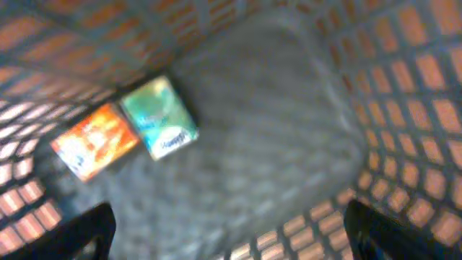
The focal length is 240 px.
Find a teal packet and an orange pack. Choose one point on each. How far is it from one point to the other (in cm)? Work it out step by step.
Teal packet: at (153, 107), depth: about 24.3 cm
Orange pack: at (99, 139), depth: about 24.7 cm
Gap in the image plane: about 6.7 cm
Depth gap = 24.7 - 24.3 = 0.4 cm
Straight-line distance = sqrt(gap in the image plane^2 + depth gap^2) = sqrt(6.7^2 + 0.4^2) = 6.7 cm
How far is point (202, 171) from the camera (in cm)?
28.2
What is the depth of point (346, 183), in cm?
28.4
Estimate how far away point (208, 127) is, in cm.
27.3
